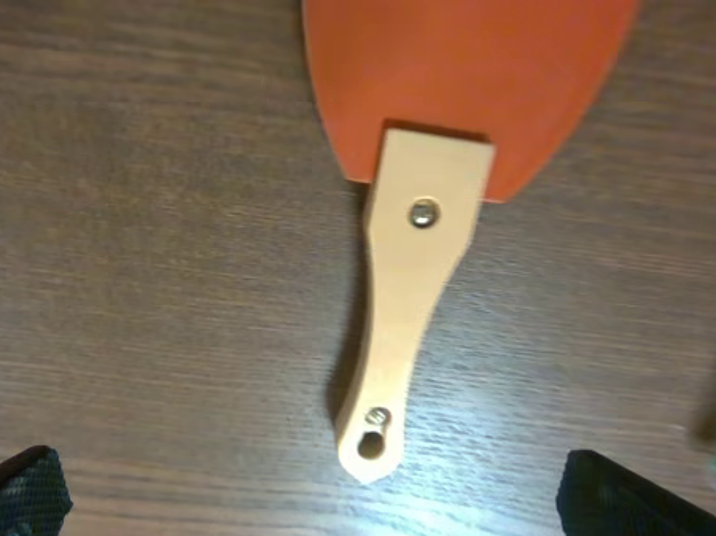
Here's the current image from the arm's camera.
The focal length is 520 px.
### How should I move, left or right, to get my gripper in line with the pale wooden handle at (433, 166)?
right

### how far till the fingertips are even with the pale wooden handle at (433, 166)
0.088 m

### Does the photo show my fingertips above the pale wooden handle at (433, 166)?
no

